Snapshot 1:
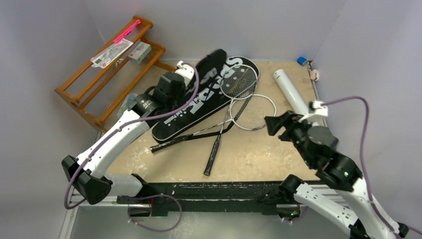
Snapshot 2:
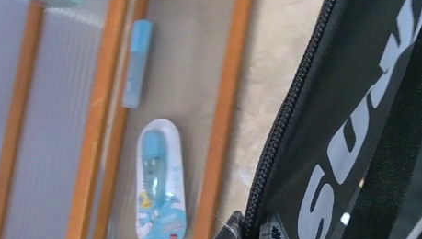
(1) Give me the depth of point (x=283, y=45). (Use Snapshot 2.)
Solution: 18.1 inches.
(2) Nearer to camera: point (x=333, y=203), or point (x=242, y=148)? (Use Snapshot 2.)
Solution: Point (x=333, y=203) is nearer.
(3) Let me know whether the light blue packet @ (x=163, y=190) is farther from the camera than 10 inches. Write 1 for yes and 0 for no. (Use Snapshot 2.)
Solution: 1
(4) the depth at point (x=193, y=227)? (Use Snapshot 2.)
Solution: 18.4 inches.
